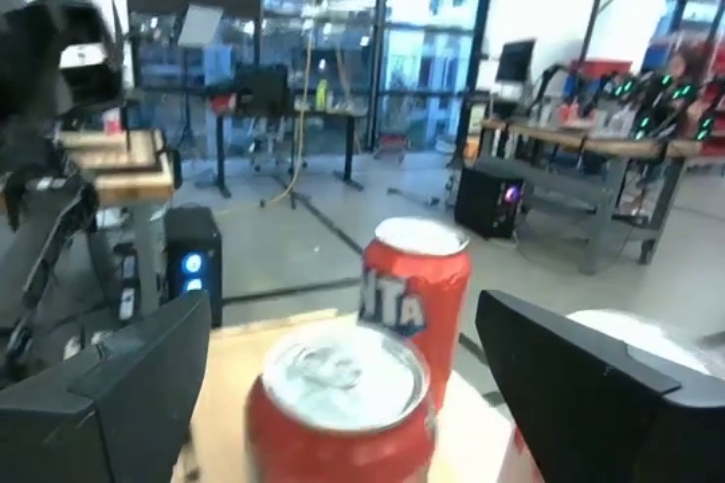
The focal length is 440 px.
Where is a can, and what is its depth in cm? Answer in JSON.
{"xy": [339, 407], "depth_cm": 12.9}
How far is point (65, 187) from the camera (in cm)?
52.3
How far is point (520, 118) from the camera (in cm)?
336.8
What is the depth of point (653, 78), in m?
2.823
